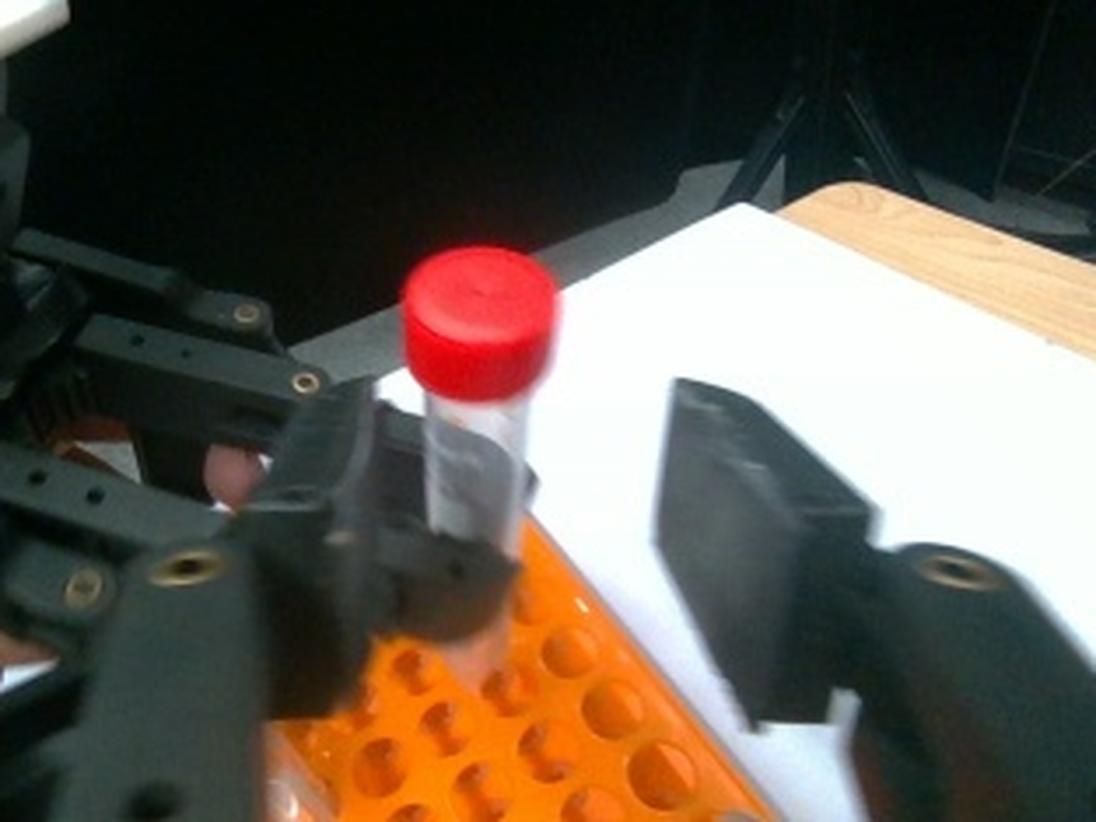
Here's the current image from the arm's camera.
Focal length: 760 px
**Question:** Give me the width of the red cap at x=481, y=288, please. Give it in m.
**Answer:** Approx. 0.019 m.

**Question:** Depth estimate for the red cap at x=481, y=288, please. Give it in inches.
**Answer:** Approx. 4.1 in.

